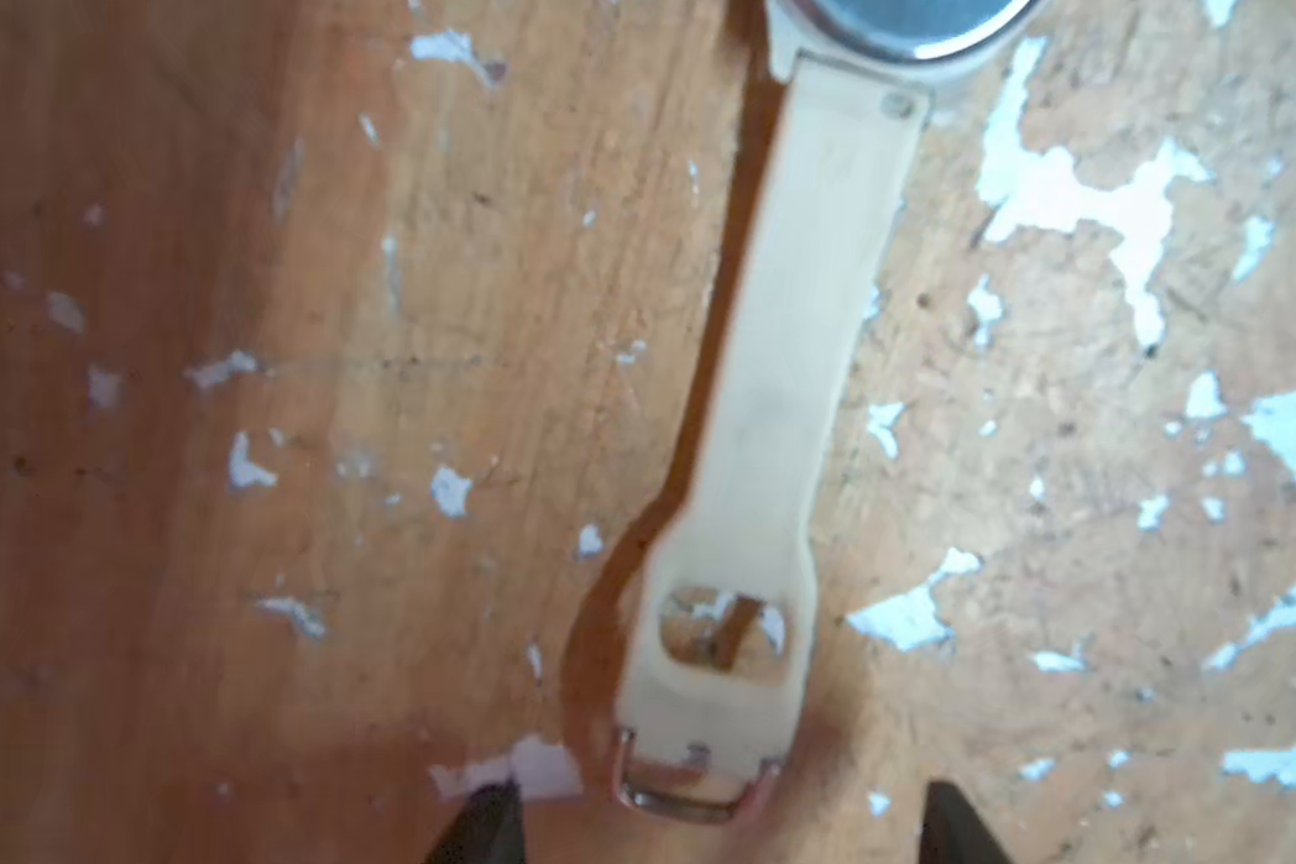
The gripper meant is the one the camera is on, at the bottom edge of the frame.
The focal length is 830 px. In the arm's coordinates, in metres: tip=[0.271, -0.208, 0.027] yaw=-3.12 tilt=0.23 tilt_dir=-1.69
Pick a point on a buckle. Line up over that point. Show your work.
Buckle: at (691, 806)
Where the gripper would land: (713, 755)
Error right in the image ≈ -0.003 m
Error up in the image ≈ -0.007 m
Image right, in the arm's axes = (cos(yaw), sin(yaw)) = (cos(-3.12), sin(-3.12)) = (-1.000, -0.022)
Image up, in the arm's axes = (-sin(yaw), cos(yaw)) = (0.022, -1.000)
Move = error right * image right + error up * image up = -0.003 * (-1.000, -0.022) + (-0.007) * (0.022, -1.000) = (0.003, 0.007) m
New position = tip + move = (0.271, -0.208) + (0.003, 0.007) = (0.274, -0.201) m
Distance to move = sqrt(0.003^2 + 0.007^2) = 0.008 m
Already lined up (within 0.02 m)? 0.008 < 0.02, so yes
